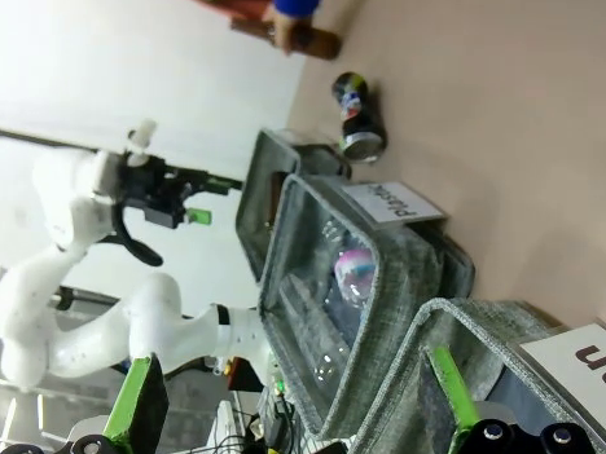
- Please determine how far apart pixel column 51, row 422 and pixel column 378, row 430 are. In metres, please.
- 3.786 metres
- What's the distance to pixel column 378, row 430 from the camera position (metres)?
- 0.370 metres
- Distance from camera: which is greater, pixel column 385, row 397 or pixel column 51, row 422?
- pixel column 51, row 422
- How far from pixel column 531, row 133 is pixel column 464, row 49 (metres)?
- 0.158 metres
- Estimate the true distance between pixel column 465, row 269 and pixel column 323, row 150. In metres, please.
- 0.373 metres
- Looking at this photo, what's the depth of pixel column 531, row 133 (metres)?
- 0.371 metres
- Report the depth value at pixel column 323, row 150. In metres, please.
- 0.732 metres
- Pixel column 465, row 269 or pixel column 464, row 49, farther from camera?
- pixel column 464, row 49
